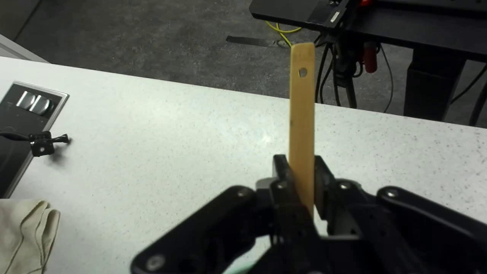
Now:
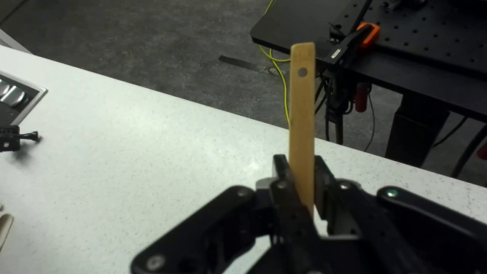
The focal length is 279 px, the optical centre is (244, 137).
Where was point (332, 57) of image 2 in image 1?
[332, 21]
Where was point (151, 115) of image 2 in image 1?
[166, 104]
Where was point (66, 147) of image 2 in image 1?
[94, 144]
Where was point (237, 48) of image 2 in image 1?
[243, 26]
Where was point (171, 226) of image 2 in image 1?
[197, 203]
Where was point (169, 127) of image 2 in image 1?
[183, 113]
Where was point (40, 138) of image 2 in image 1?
[70, 140]
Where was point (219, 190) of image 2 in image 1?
[236, 166]
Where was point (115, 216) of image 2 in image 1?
[147, 201]
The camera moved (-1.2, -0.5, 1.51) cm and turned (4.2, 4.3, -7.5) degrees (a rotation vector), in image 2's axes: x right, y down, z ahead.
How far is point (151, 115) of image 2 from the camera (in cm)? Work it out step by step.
Match in image 1: (166, 104)
Lens distortion: small
Without the rotation = (166, 104) rotated by (-4.2, -4.3, 7.5) degrees = (147, 113)
Disparity in x = 147 − 151 = -4 px, too small to triangulate
Depth ≈ 43.4 cm
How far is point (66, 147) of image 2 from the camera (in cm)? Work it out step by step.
Match in image 1: (94, 144)
Lens distortion: small
Without the rotation = (94, 144) rotated by (-4.2, -4.3, 7.5) degrees = (65, 143)
Disparity in y = 143 − 147 = -4 px, too small to triangulate
Depth ≈ 46.4 cm
